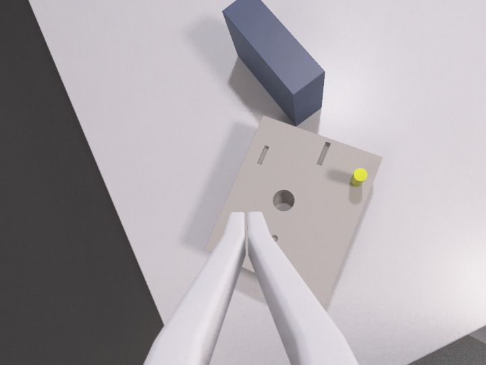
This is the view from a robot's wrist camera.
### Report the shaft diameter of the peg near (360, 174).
1.5 cm.

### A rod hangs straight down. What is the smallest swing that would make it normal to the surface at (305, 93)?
90°.

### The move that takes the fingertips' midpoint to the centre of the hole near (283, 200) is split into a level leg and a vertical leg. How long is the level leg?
5.3 cm.

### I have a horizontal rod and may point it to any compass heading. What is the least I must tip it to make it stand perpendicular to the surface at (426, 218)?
90°.

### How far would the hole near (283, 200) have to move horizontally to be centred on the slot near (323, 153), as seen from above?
8.0 cm.

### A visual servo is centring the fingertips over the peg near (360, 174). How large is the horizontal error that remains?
11.6 cm.

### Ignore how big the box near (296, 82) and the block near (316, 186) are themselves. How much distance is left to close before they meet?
2.2 cm.

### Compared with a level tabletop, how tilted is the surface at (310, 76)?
1°.

